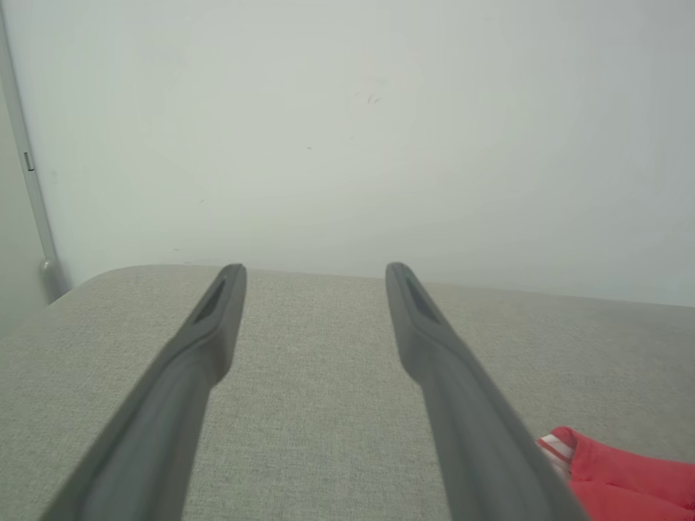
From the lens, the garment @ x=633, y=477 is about 24.3 cm away.
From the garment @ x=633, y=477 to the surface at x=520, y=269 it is 54.4 cm.
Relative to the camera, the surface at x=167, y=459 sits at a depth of 5.6 cm.
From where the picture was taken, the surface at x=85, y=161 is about 65.6 cm away.
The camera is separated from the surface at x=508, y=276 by 75.3 cm.
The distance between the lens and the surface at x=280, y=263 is 74.1 cm.
